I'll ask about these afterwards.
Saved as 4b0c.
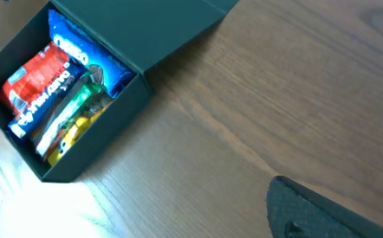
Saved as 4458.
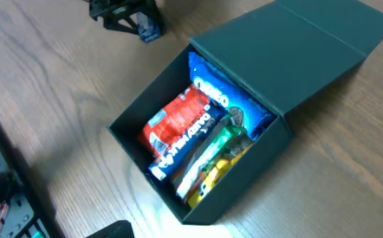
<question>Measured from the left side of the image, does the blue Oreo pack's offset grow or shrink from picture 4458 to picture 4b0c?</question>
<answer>shrink</answer>
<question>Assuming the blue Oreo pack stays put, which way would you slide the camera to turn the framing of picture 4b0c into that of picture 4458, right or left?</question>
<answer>left</answer>
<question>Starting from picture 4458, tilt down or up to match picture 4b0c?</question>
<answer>down</answer>
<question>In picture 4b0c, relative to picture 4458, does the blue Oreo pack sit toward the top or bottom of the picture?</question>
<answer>top</answer>
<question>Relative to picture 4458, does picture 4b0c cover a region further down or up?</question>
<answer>down</answer>
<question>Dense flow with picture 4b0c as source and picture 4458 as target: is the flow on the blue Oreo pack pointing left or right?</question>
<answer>right</answer>
